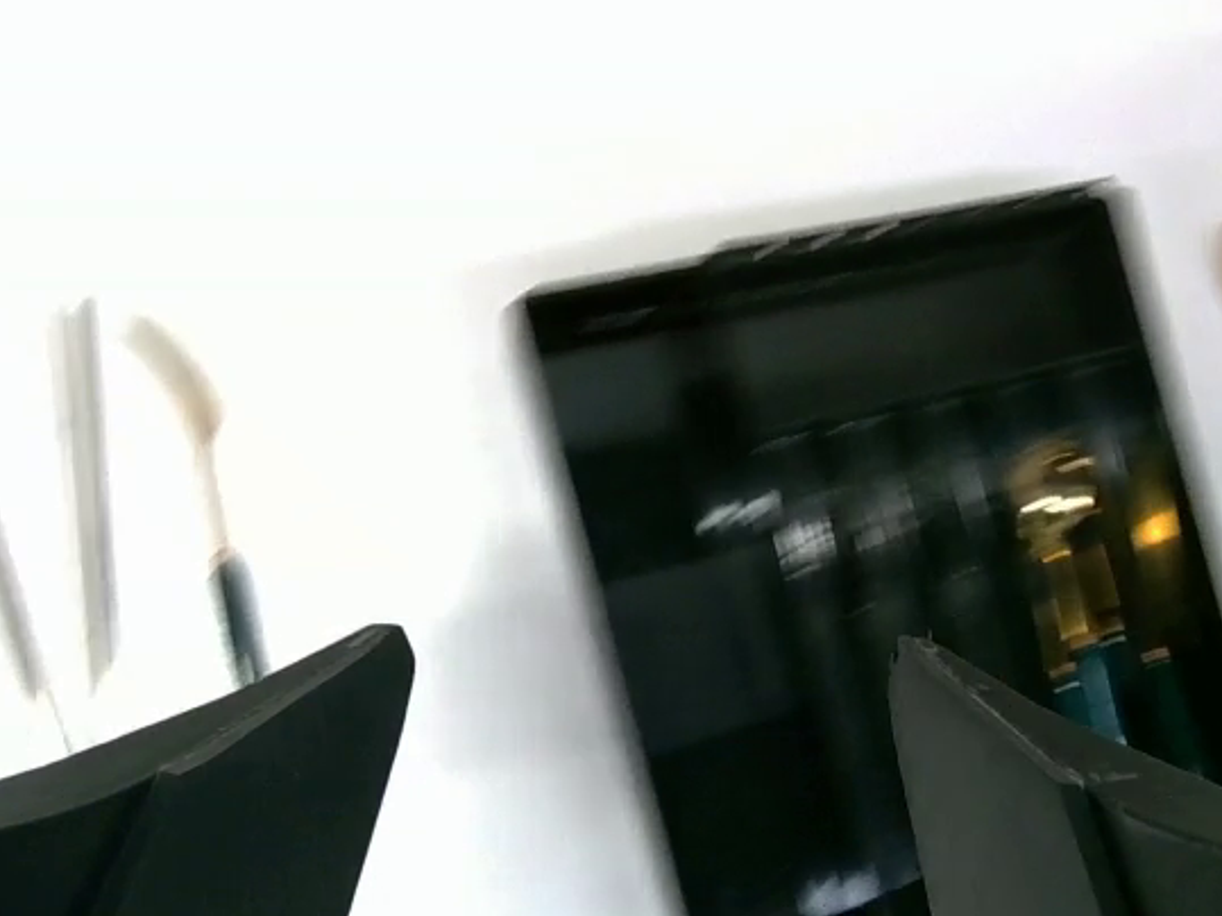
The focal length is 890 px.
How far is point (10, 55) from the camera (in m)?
0.359
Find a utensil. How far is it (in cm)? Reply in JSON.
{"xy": [205, 454], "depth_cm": 36.7}
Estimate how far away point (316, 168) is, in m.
0.383
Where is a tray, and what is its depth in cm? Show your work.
Position in the image: (726, 681)
Opposite edges: (622, 683), (1202, 519)
Size in pixels = √((1202 − 622)² + (683 − 519)²) = 603 px
True size ≈ 29.2 cm
Depth = focal length × true size ÷ size in pixels = 890 × 29.2 ÷ 603 = 43.1 cm
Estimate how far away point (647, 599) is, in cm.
40.3
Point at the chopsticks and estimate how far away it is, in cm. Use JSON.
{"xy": [85, 511], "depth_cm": 35.5}
